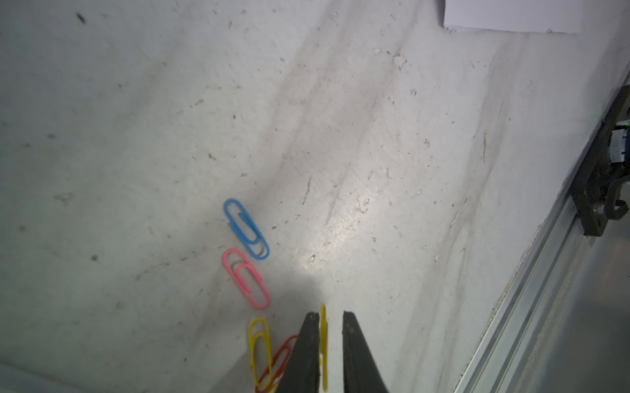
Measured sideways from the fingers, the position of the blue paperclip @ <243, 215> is 3.5 centimeters left.
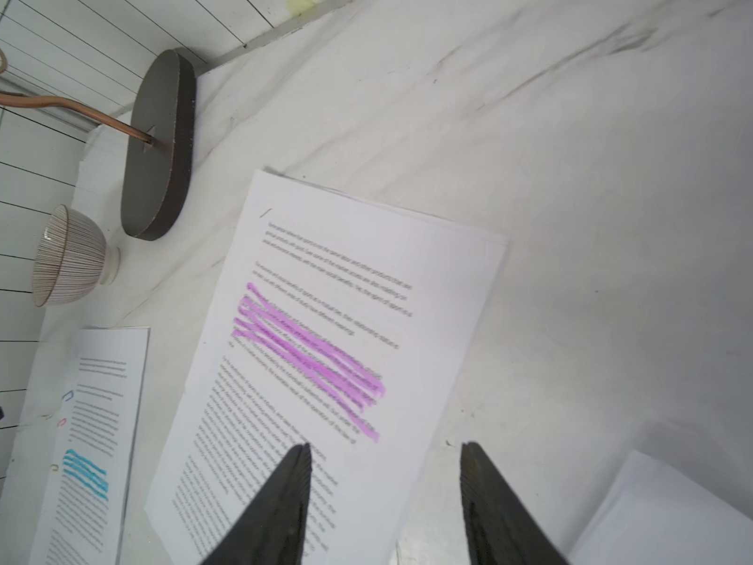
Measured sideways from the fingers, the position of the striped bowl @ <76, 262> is 34.3 centimeters left.
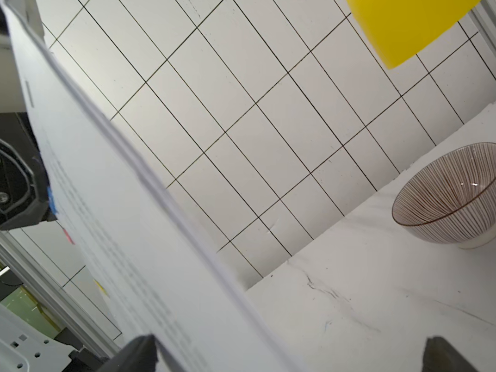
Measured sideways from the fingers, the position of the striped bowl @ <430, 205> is 15.6 centimeters right.
